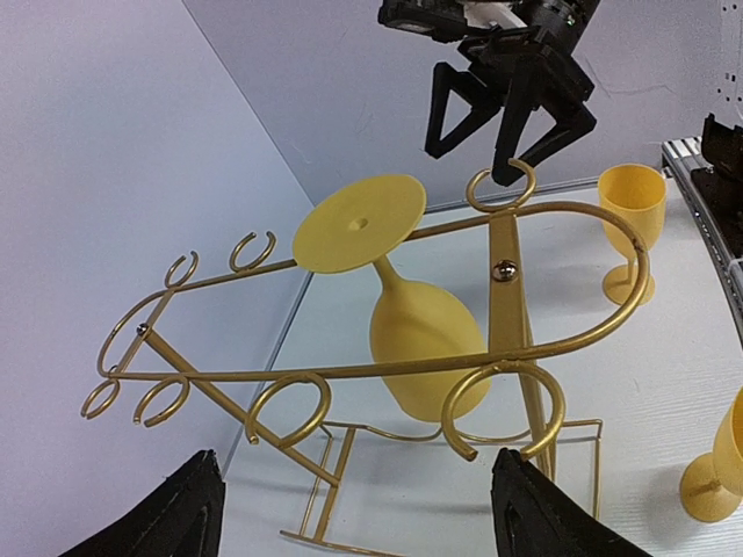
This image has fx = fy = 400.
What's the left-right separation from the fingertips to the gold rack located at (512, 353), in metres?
right 0.045

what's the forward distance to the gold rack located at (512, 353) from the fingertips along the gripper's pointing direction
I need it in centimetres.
2.7

